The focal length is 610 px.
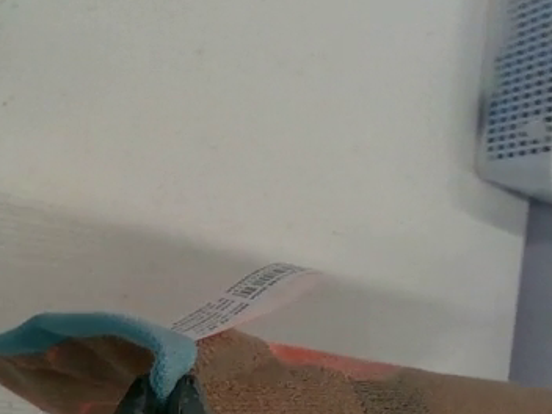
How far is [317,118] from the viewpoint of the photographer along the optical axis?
55.5 centimetres

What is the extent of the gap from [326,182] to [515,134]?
0.270 m

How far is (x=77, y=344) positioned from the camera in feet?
0.517

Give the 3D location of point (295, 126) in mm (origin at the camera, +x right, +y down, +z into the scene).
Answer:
(15, -67, 533)

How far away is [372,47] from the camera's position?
615 millimetres

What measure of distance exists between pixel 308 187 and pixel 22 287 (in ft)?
0.883

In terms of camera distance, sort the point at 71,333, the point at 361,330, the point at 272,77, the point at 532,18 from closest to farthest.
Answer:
the point at 71,333 → the point at 272,77 → the point at 361,330 → the point at 532,18

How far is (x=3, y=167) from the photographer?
348mm

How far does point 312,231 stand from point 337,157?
75 mm

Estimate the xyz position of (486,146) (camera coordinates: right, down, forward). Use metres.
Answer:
(0.241, -0.067, 0.749)

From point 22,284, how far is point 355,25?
39.2cm

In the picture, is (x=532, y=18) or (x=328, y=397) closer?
(x=328, y=397)

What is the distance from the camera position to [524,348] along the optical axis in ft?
2.871

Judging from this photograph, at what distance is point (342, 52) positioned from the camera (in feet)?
1.906

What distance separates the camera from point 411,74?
0.663 m

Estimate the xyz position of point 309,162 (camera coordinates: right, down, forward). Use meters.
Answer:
(0.028, -0.037, 0.544)

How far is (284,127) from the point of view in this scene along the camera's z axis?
52.4 centimetres

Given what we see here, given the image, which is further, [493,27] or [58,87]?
[493,27]

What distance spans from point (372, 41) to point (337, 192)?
0.153 meters

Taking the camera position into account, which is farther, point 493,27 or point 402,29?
point 493,27

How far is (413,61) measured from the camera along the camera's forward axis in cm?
66.6

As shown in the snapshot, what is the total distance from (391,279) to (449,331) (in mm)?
135

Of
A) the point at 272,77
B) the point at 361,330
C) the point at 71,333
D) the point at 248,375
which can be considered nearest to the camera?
the point at 71,333
